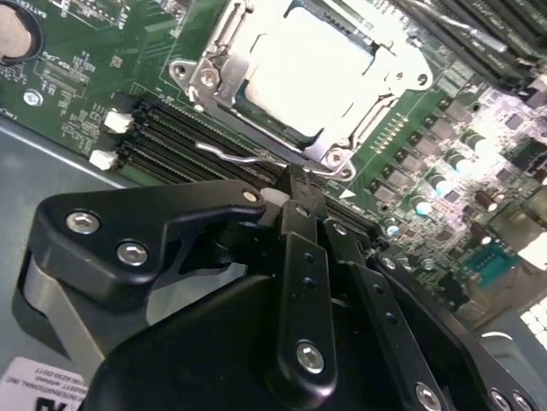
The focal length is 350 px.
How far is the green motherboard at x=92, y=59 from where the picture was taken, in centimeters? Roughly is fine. 15 cm.
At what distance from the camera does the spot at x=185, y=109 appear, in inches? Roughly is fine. Looks like 6 in.
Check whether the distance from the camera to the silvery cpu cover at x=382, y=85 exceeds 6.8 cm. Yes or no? yes
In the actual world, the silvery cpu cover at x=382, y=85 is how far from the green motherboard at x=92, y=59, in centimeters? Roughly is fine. Close to 13 cm.
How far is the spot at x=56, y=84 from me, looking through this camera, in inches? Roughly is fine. Around 6 in.
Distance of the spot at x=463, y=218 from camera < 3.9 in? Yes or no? no
